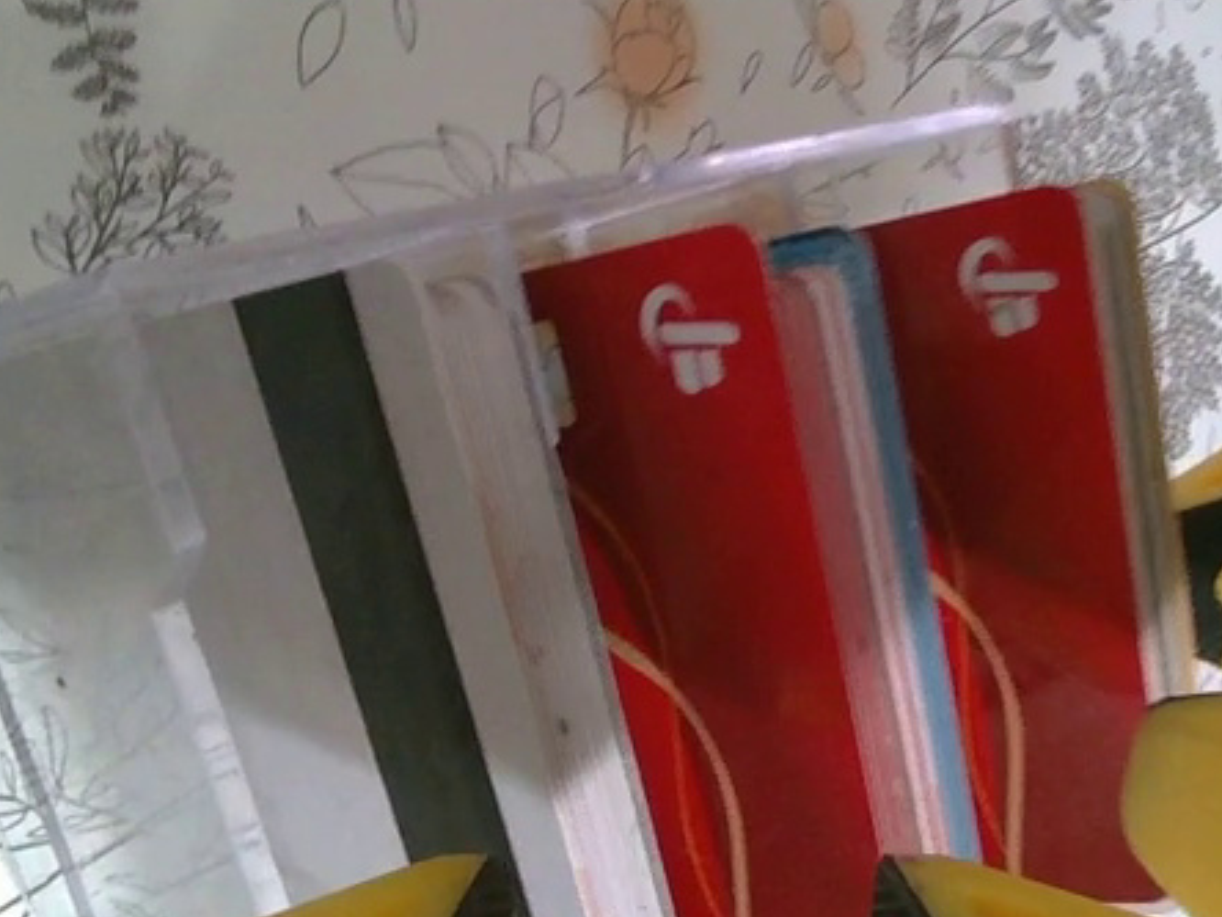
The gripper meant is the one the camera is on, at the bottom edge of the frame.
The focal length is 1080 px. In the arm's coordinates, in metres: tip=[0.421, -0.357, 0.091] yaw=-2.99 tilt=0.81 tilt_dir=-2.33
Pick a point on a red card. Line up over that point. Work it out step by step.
Red card: pixel (708, 676)
Where the gripper would land: (579, 856)
Gap right in the picture ~ 0.016 m
Gap up in the picture ~ 0.017 m
Picture right, in the arm's axes = (cos(yaw), sin(yaw)) = (cos(-2.99), sin(-2.99)) = (-0.989, -0.151)
Picture up, in the arm's axes = (-sin(yaw), cos(yaw)) = (0.151, -0.989)
Move = gap right * picture right + gap up * picture up = 0.016 * (-0.989, -0.151) + 0.017 * (0.151, -0.989) = (-0.013, -0.019) m
Target = tip + move = (0.421, -0.357) + (-0.013, -0.019) = (0.408, -0.376) m
Distance to move = sqrt((-0.013)**2 + (-0.019)**2) = 0.023 m
Lined up already (within 0.02 m)? 0.023 >= 0.02, so no
